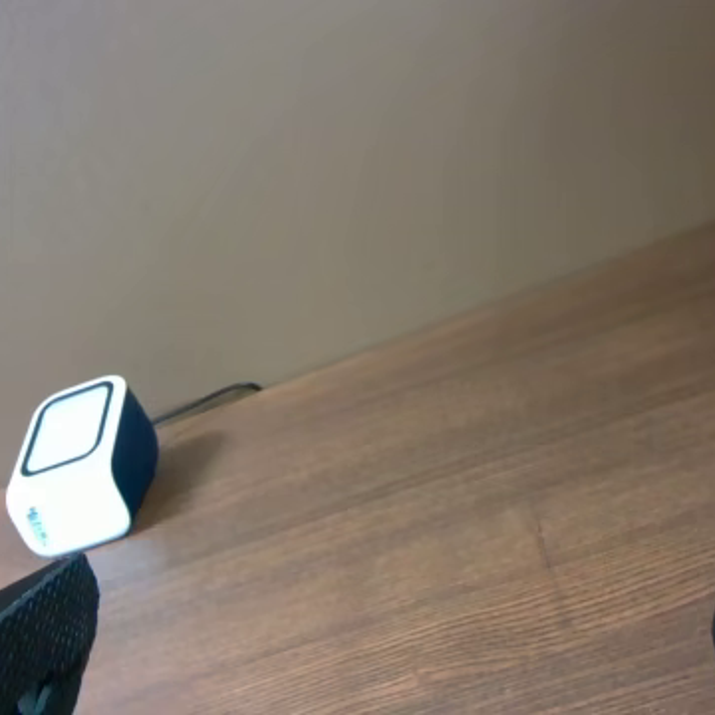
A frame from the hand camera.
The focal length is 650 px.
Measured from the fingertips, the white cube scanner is 0.444 metres away.
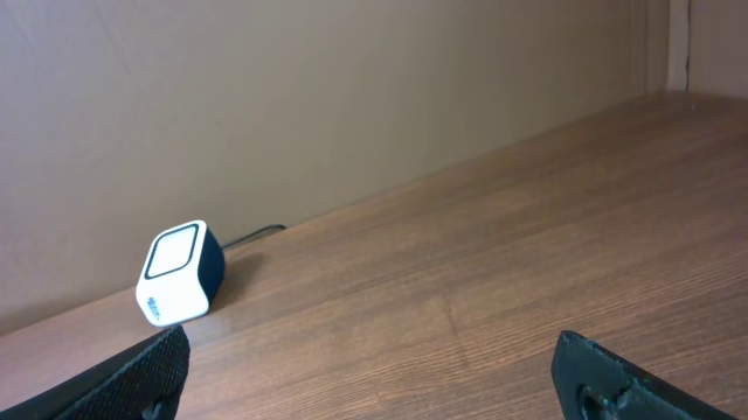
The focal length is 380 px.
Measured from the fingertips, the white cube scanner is 0.444 metres away.
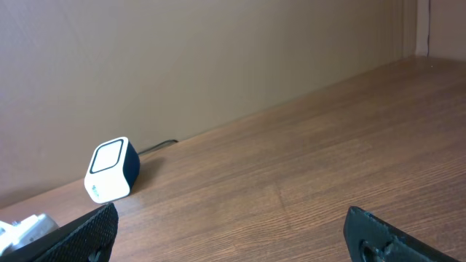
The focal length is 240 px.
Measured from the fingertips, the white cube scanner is 0.444 metres away.
